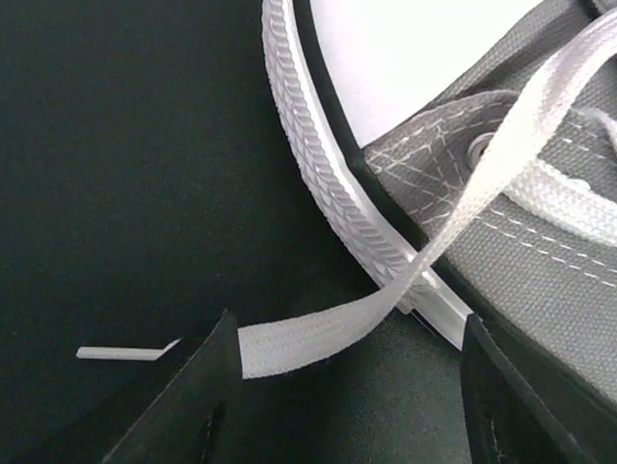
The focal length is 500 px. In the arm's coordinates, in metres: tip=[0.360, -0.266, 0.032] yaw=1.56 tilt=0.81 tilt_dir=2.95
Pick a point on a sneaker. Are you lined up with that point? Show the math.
Sneaker: pixel (522, 141)
Where the gripper would land, going straight down: (341, 347)
Gap right in the image: about 0.031 m
Gap up in the image: about 0.037 m
Image right, in the arm's axes = (cos(yaw), sin(yaw)) = (cos(1.56), sin(1.56)) = (0.011, 1.000)
Image up, in the arm's axes = (-sin(yaw), cos(yaw)) = (-1.000, 0.011)
Move = gap right * image right + gap up * image up = 0.031 * (0.011, 1.000) + 0.037 * (-1.000, 0.011) = (-0.037, 0.031) m
Goal = tip + move = (0.360, -0.266) + (-0.037, 0.031) = (0.323, -0.235) m
Distance to move = sqrt((-0.037)^2 + 0.031^2) = 0.048 m
Lined up (within 0.02 m)? 0.048 >= 0.02, so no
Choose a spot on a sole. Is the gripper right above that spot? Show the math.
Sole: pixel (378, 247)
Where the gripper would land, going straight down: (341, 347)
Gap right in the image: about 0.008 m
Gap up in the image: about 0.021 m
Image right, in the arm's axes = (cos(yaw), sin(yaw)) = (cos(1.56), sin(1.56)) = (0.011, 1.000)
Image up, in the arm's axes = (-sin(yaw), cos(yaw)) = (-1.000, 0.011)
Move = gap right * image right + gap up * image up = 0.008 * (0.011, 1.000) + 0.021 * (-1.000, 0.011) = (-0.021, 0.008) m
Goal = tip + move = (0.360, -0.266) + (-0.021, 0.008) = (0.339, -0.258) m
Distance to move = sqrt((-0.021)^2 + 0.008^2) = 0.022 m
Lined up (within 0.02 m)? 0.022 >= 0.02, so no
